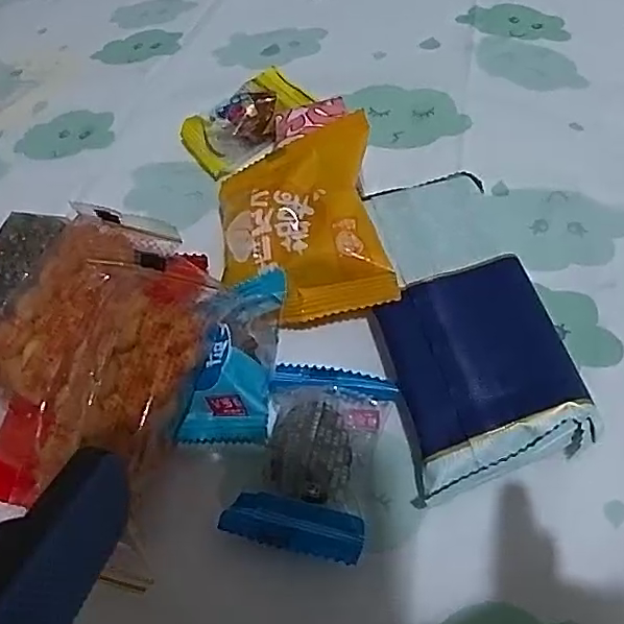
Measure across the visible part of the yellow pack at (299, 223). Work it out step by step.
Real span ≈ 4.9 cm
Edge pixels: (225, 238), (365, 211)
Span in pixels = sqrt((365 - 225)^2 + (238 - 211)^2) = 143 px
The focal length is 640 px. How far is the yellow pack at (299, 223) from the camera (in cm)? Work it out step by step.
Depth = focal length * real span / span in pixels = 640 * 4.9 / 143 = 21.9 cm
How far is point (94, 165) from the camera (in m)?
0.30
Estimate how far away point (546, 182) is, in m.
0.27
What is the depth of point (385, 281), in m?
0.21
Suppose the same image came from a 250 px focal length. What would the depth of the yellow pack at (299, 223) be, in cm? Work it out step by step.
Depth = focal length * real span / span in pixels = 250 * 4.9 / 143 = 8.6 cm
